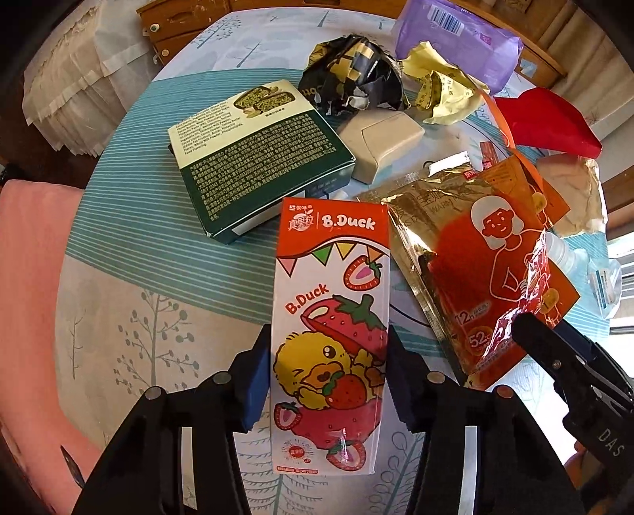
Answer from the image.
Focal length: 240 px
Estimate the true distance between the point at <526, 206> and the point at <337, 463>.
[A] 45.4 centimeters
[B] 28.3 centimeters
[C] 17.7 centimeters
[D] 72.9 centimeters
C
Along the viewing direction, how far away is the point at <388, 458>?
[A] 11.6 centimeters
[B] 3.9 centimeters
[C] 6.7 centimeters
A
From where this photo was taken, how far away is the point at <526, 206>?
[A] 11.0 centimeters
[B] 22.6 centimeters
A
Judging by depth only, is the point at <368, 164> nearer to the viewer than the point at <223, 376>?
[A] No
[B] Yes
A
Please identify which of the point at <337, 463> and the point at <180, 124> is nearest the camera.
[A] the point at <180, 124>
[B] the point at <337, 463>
B
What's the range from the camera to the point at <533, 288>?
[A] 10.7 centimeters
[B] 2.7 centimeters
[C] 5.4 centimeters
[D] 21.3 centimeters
A
